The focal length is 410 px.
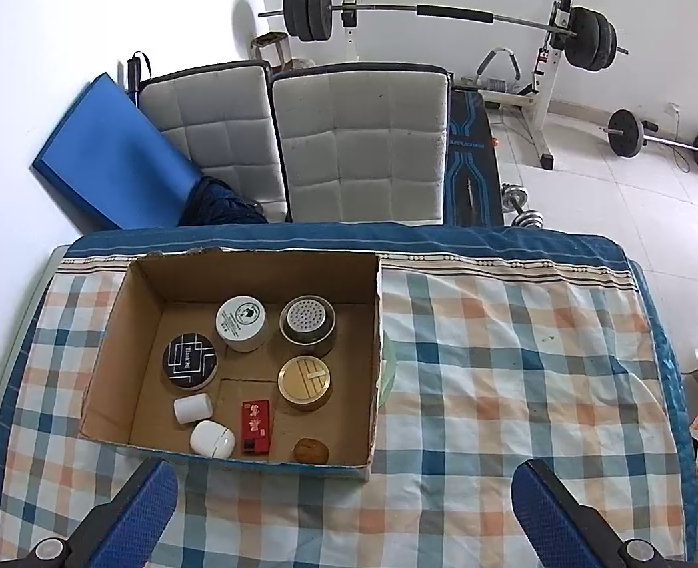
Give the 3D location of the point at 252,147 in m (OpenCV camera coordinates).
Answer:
(-0.255, -0.373, 1.047)

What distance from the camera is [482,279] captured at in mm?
593

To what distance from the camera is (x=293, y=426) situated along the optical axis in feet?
1.597

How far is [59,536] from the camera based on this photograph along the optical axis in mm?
393

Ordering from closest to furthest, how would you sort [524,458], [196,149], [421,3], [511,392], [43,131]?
[524,458] < [511,392] < [43,131] < [196,149] < [421,3]

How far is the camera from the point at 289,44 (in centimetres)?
189.8

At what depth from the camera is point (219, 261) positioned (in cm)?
52.7

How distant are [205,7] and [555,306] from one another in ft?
5.235

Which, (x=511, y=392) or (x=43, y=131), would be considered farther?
(x=43, y=131)

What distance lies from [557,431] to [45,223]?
1023 mm

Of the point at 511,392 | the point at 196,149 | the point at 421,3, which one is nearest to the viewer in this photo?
the point at 511,392

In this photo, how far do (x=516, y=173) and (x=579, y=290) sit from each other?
147.4 centimetres

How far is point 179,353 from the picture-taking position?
0.518m

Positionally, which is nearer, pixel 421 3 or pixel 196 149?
pixel 196 149

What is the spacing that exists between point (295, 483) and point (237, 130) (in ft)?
2.927

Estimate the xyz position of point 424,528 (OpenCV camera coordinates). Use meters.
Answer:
(0.089, 0.277, 0.408)

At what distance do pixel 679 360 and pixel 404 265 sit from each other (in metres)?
1.447

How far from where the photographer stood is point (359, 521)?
0.418 meters

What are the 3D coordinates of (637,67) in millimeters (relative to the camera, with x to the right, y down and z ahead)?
(1693, -1376, 1755)

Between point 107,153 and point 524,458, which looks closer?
point 524,458

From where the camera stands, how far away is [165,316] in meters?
0.591

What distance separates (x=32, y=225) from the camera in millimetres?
675

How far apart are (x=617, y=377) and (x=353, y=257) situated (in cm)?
41.2
